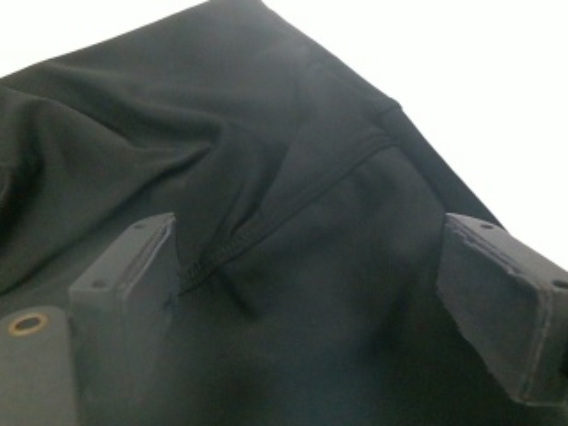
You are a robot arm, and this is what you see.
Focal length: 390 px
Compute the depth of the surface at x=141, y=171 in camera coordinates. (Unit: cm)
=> Around 14.7 centimetres.
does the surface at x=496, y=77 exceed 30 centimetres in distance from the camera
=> No
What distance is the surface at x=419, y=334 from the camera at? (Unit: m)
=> About 0.102 metres from the camera.
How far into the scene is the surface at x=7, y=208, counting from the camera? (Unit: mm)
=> 142 millimetres, roughly.
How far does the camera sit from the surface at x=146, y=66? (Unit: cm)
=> Estimated at 17.8 centimetres.
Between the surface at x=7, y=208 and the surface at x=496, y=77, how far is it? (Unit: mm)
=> They're about 230 millimetres apart.
